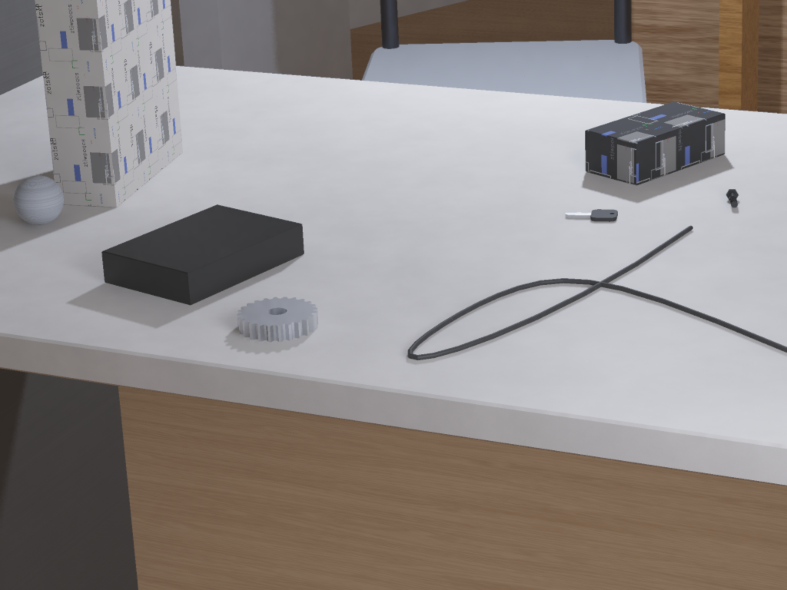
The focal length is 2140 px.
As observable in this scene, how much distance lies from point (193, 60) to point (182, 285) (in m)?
2.504

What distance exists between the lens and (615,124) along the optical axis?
6.317ft

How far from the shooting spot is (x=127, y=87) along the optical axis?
74.90 inches

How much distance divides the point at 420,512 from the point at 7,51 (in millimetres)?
998

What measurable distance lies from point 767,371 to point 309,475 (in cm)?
165.3

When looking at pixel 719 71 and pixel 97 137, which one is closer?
pixel 97 137

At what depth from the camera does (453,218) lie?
1826 millimetres

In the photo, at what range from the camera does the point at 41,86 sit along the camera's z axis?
2.289 m

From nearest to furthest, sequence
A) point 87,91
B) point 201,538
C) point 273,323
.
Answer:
point 273,323
point 87,91
point 201,538

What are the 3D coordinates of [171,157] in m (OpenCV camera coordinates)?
(-0.208, -0.129, 2.013)

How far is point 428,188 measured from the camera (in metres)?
1.905

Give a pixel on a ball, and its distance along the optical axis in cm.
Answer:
(38,200), 183.4 cm

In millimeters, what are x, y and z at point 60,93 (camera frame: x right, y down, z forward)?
(-290, -176, 1868)

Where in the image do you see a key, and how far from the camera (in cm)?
[597, 215], 180.6 cm

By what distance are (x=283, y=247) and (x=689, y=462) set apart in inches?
17.88

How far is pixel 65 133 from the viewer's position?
1.880m

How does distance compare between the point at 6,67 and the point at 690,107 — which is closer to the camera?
the point at 690,107

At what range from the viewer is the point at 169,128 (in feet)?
6.573

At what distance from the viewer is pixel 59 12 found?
1.840 meters
